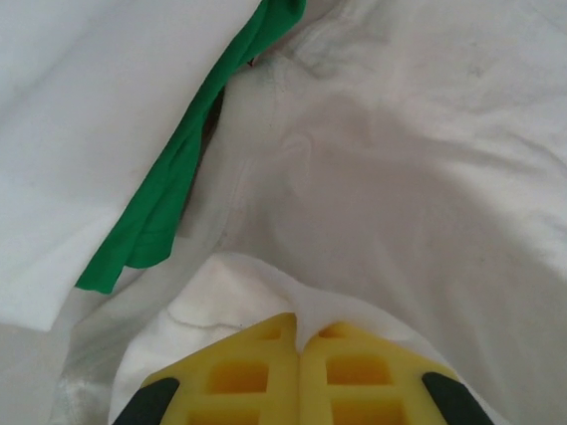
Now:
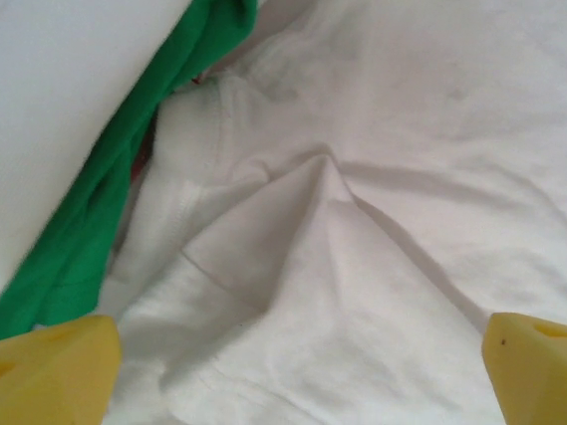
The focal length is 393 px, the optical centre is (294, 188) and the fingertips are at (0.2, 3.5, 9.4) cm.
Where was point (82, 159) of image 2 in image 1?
[181, 116]
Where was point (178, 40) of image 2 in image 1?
[250, 24]
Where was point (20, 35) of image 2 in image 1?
[144, 19]
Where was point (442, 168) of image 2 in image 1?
[464, 137]
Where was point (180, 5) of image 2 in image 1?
out of view
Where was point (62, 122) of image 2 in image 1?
[170, 86]
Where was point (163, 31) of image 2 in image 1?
[247, 15]
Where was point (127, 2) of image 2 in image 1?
out of view
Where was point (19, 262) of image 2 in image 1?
[129, 199]
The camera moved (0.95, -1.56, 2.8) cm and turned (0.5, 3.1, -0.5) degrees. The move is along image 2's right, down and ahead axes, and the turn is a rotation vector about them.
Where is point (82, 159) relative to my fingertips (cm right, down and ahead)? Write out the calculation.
Same point in image 1: (181, 116)
Lens distortion: small
With the camera's turn undone = (181, 116) rotated by (-0.5, -3.1, 0.5) degrees = (158, 117)
Parallax in x = 158 - 82 = 76 px
Pixels from centre = 158 - 294 = -136 px
Depth = (focal length * move right - pixels from centre * move ahead) / parallax = (393 * 0.95 - (-136) * 2.8) / 76 = (373.35 - (-380.8)) / 76 = 754.15 / 76 = 9.9 cm
Right of the camera = (x - centre x) * depth / focal length = (82 - 294) * 9.9 / 393 = -5.3 cm
Down from the camera = (y - centre y) * depth / focal length = (159 - 188) * 9.9 / 393 = -0.7 cm
Offset = (right, down, depth) - fingertips = (-5.3, -0.7, 9.9) - (0.2, 3.5, 9.4) = (-5.5, -4.2, 0.5) cm
If I closed now, would that point be between the fingertips? no
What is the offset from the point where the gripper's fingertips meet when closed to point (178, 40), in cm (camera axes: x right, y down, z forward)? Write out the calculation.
Same point in image 1: (250, 24)
Lens distortion: small
With the camera's turn undone = (250, 24) rotated by (-0.5, -3.1, 0.5) degrees = (230, 26)
Parallax in x = 230 - 178 = 52 px
Pixels from centre = 230 - 294 = -64 px
Depth = (focal length * move right - pixels from centre * move ahead) / parallax = (393 * 0.95 - (-64) * 2.8) / 52 = (373.35 - (-179.2)) / 52 = 552.55 / 52 = 10.6 cm
Right of the camera = (x - centre x) * depth / focal length = (178 - 294) * 10.6 / 393 = -3.1 cm
Down from the camera = (y - centre y) * depth / focal length = (40 - 188) * 10.6 / 393 = -4.0 cm
Offset = (right, down, depth) - fingertips = (-3.1, -4.0, 10.6) - (0.2, 3.5, 9.4) = (-3.3, -7.5, 1.2) cm
If I closed now, would that point be between the fingertips? no
